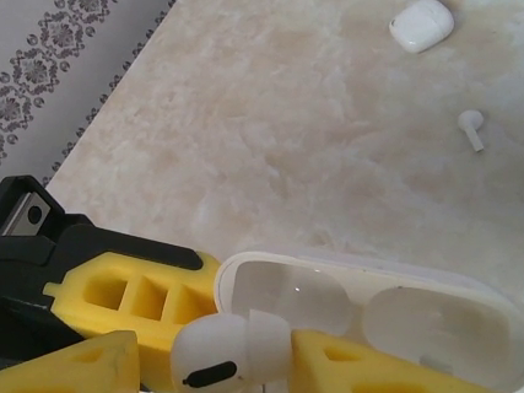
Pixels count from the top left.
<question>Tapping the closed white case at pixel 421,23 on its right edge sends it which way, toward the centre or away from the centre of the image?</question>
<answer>Toward the centre</answer>
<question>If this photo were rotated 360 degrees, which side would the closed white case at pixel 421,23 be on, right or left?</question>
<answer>Right</answer>
